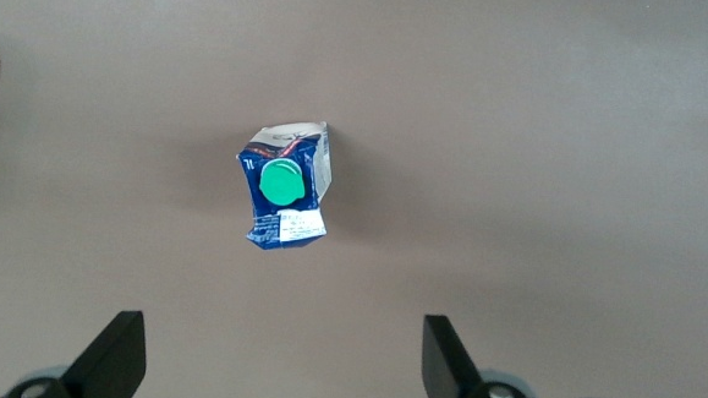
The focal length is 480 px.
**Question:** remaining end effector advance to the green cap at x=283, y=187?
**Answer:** 19 cm along the approach axis.

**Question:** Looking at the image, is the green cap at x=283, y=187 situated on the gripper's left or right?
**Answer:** From what I can see, left.

